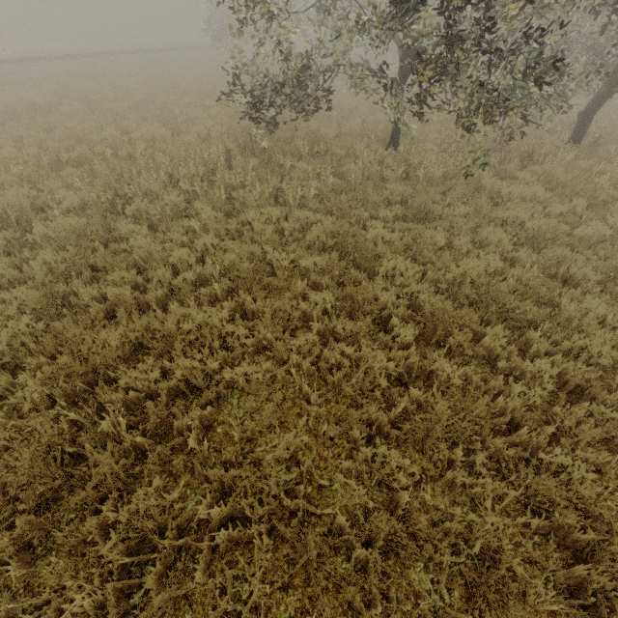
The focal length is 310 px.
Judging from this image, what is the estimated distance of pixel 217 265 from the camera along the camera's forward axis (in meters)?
5.33

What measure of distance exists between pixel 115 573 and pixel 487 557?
307 cm

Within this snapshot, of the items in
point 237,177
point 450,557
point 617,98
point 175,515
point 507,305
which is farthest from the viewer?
point 617,98

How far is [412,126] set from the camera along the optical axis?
7.73 metres

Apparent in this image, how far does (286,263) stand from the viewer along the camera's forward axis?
5.31m

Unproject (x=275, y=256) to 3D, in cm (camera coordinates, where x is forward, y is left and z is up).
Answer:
(539, 58, 92)

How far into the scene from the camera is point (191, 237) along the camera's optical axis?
639 centimetres

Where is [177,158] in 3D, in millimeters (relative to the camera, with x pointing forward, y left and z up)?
(8641, 3686, 4199)

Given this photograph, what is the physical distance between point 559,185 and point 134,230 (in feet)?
35.5

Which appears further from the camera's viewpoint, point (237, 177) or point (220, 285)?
point (237, 177)

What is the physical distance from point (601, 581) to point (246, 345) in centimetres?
424

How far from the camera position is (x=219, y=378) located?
3859mm

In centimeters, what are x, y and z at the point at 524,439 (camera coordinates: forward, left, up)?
(341, -238, -144)

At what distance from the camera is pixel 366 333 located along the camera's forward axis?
437cm

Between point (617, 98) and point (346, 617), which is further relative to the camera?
point (617, 98)

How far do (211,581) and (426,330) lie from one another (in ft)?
12.6

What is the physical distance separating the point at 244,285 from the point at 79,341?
2416 millimetres

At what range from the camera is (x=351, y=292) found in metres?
4.69

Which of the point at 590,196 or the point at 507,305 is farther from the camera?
the point at 590,196

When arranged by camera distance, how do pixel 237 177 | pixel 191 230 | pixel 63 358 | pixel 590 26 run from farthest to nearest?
pixel 590 26 > pixel 237 177 > pixel 191 230 > pixel 63 358

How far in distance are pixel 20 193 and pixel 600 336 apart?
11.6 m

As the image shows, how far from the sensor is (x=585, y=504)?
9.96 feet
